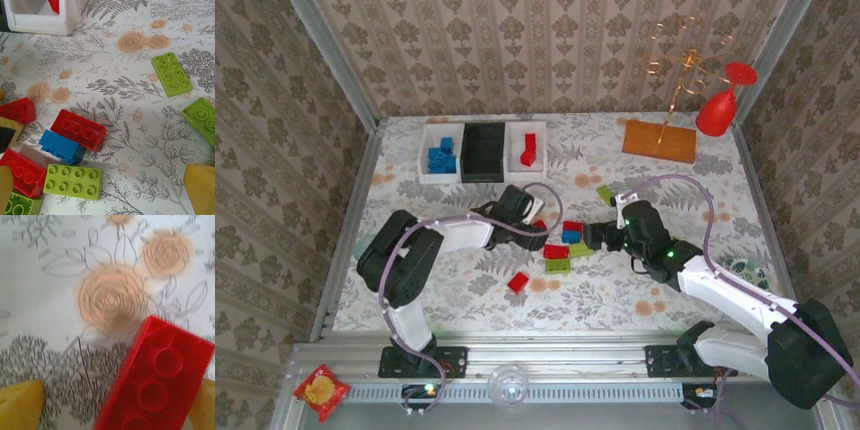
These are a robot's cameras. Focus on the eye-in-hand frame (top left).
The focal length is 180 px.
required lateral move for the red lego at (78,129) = left
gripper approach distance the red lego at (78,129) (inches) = 5
